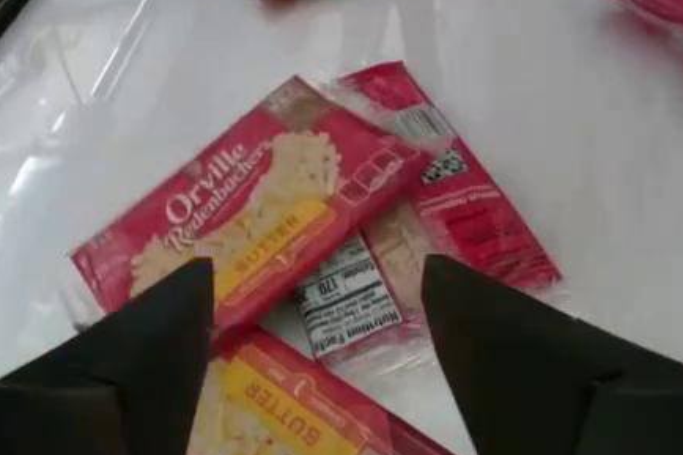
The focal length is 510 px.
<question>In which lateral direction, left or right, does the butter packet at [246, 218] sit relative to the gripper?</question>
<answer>left</answer>
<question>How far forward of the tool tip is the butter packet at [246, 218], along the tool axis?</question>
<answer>about 0.129 meters</answer>
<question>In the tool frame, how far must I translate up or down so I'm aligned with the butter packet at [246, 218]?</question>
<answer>down by 0.037 meters</answer>
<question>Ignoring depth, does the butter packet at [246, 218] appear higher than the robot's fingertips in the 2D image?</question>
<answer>yes</answer>
